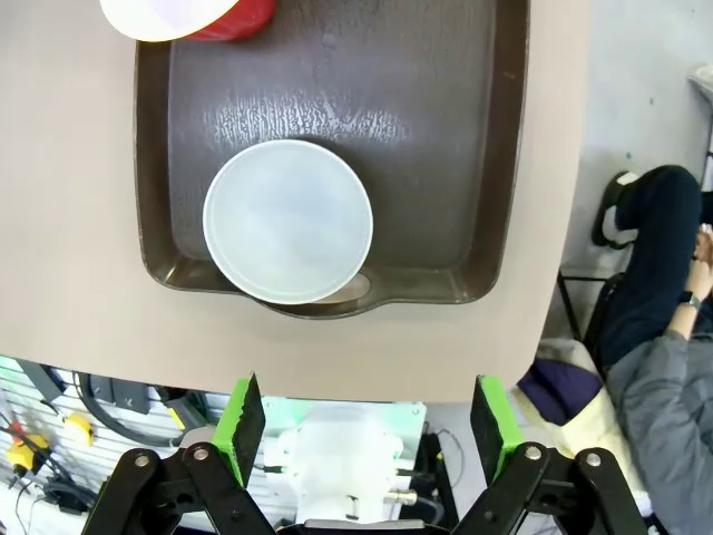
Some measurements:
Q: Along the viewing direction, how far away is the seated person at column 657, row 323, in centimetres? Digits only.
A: 75.0
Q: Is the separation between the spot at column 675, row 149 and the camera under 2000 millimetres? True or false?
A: True.
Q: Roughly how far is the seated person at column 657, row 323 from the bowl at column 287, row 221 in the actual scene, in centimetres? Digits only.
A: 88.7
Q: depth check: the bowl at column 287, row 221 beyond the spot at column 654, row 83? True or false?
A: False.
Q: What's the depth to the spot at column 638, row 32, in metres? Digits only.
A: 0.991
